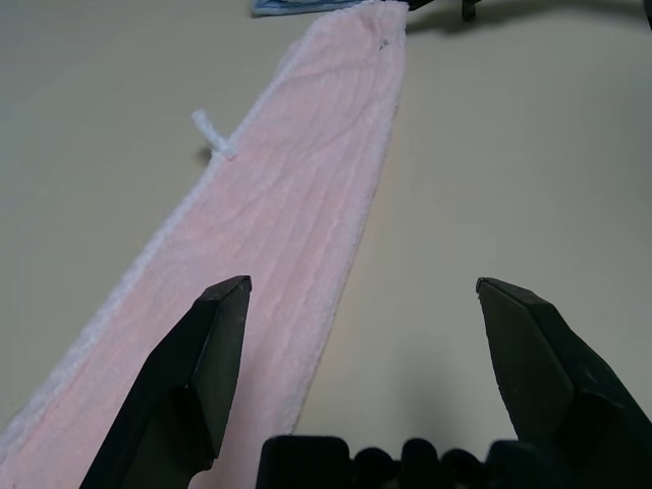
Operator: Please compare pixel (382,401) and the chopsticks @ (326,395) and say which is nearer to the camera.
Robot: not in frame
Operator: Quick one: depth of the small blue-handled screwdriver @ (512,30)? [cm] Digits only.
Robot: can't see any small blue-handled screwdriver
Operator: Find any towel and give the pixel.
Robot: (296,214)
